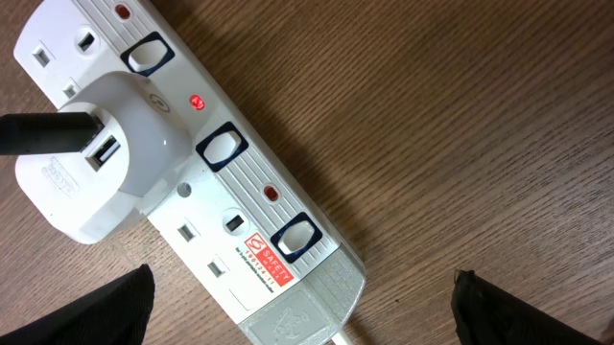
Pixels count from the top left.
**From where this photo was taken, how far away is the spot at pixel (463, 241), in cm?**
Somewhere near 15.4 cm.

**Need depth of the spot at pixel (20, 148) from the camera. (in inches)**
The depth is 3.4 in.

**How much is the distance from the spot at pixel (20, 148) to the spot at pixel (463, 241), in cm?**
Best guess: 17.8 cm.

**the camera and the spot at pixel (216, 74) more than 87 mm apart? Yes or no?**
Yes.

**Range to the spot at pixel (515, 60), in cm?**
Its depth is about 13.9 cm.

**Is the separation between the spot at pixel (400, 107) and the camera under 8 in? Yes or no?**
Yes.

